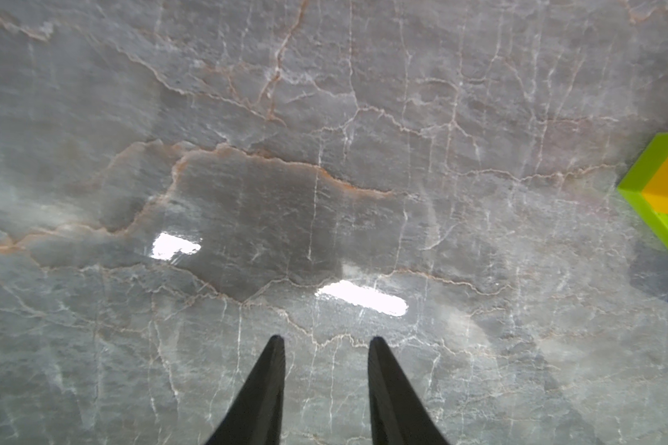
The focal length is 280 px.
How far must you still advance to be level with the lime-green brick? 6.2 cm.
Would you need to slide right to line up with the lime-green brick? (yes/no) Yes.
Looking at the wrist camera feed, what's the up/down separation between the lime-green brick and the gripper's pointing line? Up by 4.0 cm.
